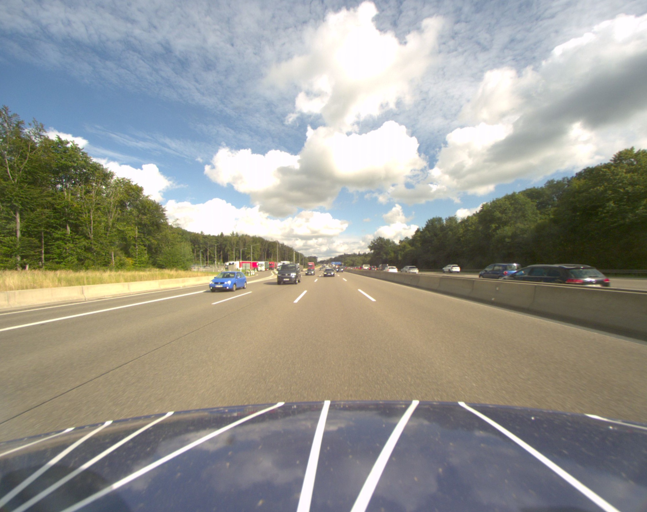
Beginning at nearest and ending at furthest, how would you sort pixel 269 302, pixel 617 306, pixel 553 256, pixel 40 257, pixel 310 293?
pixel 617 306, pixel 269 302, pixel 310 293, pixel 553 256, pixel 40 257

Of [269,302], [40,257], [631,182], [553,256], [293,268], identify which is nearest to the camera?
[269,302]

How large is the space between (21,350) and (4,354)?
304 mm

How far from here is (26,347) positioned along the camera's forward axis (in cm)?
611

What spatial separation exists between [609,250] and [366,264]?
150 feet

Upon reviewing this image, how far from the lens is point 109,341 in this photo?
20.9 ft

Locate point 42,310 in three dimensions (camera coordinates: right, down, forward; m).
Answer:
(-13.10, 2.56, 12.31)

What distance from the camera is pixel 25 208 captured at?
38.2m

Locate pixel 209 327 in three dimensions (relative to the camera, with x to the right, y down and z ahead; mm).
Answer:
(-3298, 2095, 7506)

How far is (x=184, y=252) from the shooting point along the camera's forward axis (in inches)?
2636

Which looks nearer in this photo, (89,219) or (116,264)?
(89,219)

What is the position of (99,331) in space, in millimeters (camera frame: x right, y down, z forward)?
(-6436, 2182, 7502)

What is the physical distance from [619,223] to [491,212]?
25.2 m

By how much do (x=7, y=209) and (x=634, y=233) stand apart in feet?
259

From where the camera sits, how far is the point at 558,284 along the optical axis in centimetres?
968

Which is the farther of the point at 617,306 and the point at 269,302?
the point at 269,302

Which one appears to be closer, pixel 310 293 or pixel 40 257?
pixel 310 293

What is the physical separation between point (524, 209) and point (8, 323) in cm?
7029

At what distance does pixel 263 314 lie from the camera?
9528 millimetres

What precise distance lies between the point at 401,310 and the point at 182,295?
14737 mm

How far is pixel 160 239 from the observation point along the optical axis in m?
79.4

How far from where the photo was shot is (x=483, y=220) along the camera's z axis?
56.6 metres

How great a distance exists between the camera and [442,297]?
42.1 feet
